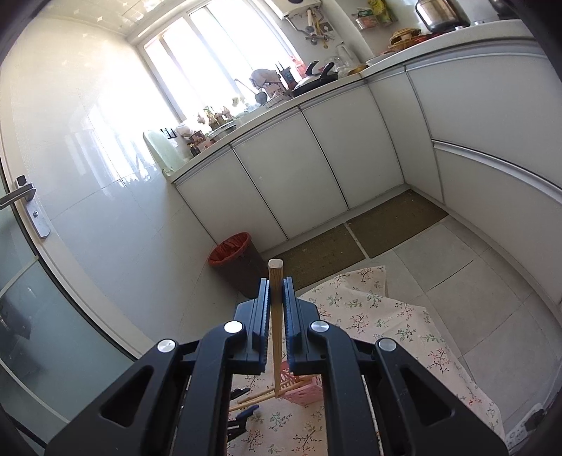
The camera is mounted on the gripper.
How far from the camera would you say the point at (374, 194) is in inches?
Answer:
46.6 inches.
For this image, determine the depth of the point at (337, 81). Answer in inches.
Answer:
34.1 inches.
Please tell me the depth of the point at (356, 158) as seen from the camera. Answer in inches.
Answer:
42.3 inches.
What distance is the point at (310, 386) from the camera at in inches?
Answer:
11.2 inches.
The point at (360, 316) closer than 10 inches to the lens?
Answer:
No.
Roughly how much farther back than the point at (394, 334) is the point at (411, 163) in inches?
Answer:
22.4 inches.
need distance the point at (356, 158) to the point at (411, 163)
Answer in inches.
Answer:
12.2 inches.
